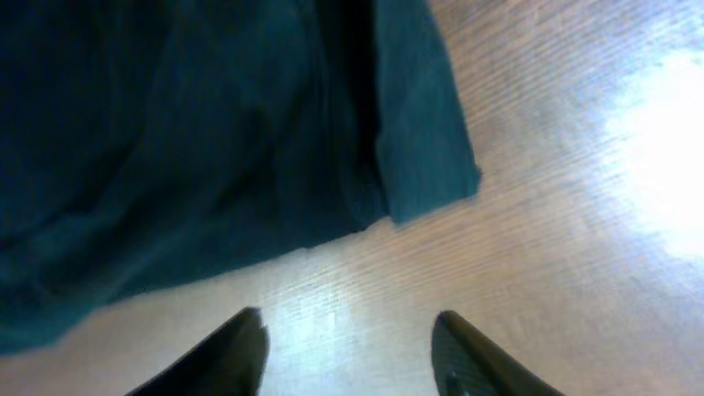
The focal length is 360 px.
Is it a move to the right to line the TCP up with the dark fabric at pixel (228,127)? no
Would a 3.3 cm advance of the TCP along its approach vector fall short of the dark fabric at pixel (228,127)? yes
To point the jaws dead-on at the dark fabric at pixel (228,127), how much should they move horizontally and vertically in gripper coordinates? 4.0 cm to the left; 4.3 cm up
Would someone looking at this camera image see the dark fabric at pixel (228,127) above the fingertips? yes
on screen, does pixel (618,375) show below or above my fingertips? below
